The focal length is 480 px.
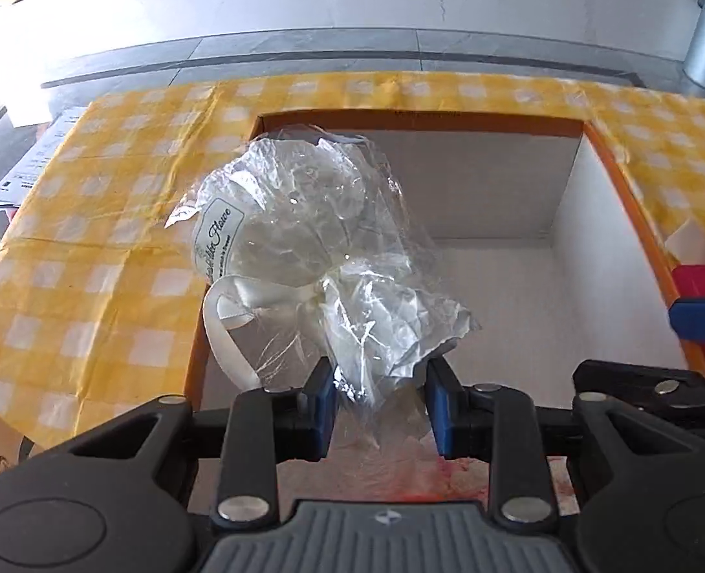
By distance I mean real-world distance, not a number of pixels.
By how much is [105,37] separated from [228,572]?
6.620 ft

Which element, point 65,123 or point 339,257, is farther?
point 65,123

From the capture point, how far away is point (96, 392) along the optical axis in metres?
0.292

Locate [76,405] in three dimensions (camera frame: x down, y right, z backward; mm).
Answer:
(84, -189, -284)

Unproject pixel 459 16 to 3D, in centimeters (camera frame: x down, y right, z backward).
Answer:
(-93.7, 36.2, -146.4)

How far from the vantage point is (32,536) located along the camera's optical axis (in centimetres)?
5.0

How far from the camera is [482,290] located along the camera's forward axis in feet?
1.070

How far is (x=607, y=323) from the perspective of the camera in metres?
0.254

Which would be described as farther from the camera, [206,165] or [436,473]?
[206,165]

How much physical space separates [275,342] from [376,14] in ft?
5.408

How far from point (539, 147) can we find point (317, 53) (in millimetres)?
1323

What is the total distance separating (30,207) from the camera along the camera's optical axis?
0.412 meters

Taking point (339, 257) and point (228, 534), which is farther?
point (339, 257)

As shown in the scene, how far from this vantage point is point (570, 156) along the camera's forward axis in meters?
0.288

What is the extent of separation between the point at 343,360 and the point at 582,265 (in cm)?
22.5

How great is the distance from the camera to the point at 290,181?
5.82 inches

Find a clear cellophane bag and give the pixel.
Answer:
(313, 248)

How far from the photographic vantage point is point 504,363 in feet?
0.960
